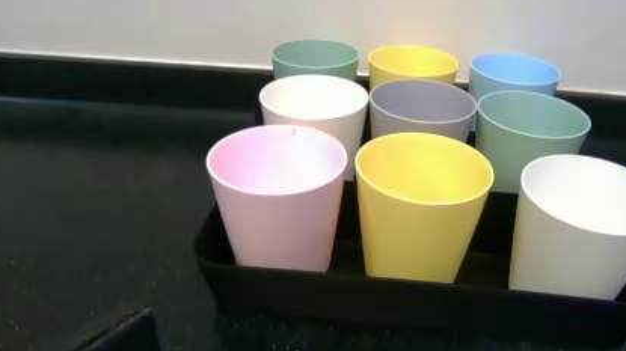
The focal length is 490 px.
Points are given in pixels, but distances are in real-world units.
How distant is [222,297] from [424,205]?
0.13 m

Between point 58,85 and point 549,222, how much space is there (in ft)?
1.69

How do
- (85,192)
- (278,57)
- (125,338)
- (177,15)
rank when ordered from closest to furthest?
(125,338) → (85,192) → (278,57) → (177,15)

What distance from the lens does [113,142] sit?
1.590 feet

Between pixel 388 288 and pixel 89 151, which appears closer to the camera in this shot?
pixel 388 288

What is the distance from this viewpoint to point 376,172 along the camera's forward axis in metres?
0.29

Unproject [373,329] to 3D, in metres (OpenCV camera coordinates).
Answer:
(0.036, 0.091, 0.283)

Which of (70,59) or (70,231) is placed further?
(70,59)

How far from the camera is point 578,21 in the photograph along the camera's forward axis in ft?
1.40

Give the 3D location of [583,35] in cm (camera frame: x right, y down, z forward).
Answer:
(25.0, -13.0, 43.1)

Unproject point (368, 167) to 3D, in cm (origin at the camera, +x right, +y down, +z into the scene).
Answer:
(3.3, -0.4, 28.2)

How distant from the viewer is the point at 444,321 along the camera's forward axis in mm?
268

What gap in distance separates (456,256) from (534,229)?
0.04 m

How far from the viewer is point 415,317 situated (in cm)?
27.0

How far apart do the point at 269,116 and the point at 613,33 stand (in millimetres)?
330

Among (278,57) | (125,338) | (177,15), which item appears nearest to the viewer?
(125,338)

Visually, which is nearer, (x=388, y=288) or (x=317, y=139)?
(x=388, y=288)

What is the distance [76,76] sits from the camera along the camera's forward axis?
542 mm

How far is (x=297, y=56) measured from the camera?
0.46m

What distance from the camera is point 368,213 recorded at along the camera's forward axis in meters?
0.26

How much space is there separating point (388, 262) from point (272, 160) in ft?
0.30

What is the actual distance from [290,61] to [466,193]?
0.24m

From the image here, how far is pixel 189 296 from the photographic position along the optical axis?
1.019ft
